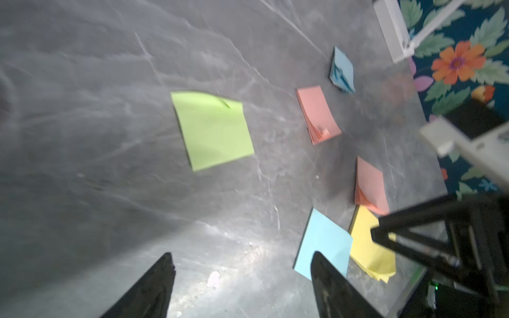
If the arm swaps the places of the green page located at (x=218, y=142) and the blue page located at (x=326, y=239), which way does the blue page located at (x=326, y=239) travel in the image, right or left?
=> left
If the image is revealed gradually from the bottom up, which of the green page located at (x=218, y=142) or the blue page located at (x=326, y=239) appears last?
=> the green page
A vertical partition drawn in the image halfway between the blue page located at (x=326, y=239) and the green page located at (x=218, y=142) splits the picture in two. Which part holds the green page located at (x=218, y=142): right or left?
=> left
